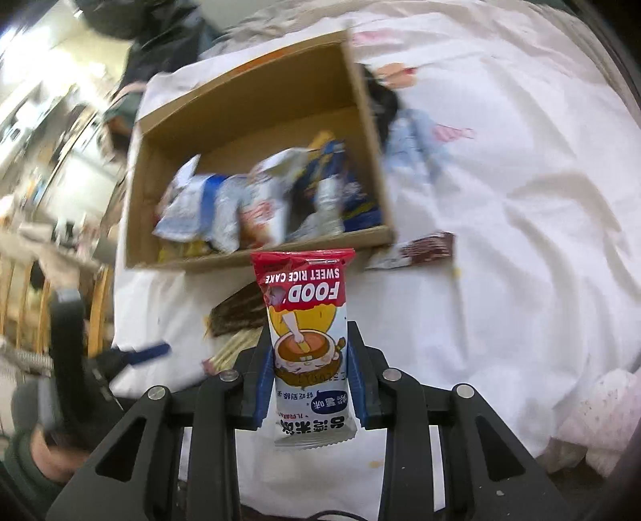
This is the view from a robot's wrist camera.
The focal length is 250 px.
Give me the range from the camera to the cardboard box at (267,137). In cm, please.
29cm
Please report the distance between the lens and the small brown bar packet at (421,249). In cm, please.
21cm
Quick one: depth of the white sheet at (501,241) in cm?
18cm
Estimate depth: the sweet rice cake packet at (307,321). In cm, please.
10cm
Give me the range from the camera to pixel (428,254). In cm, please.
20cm
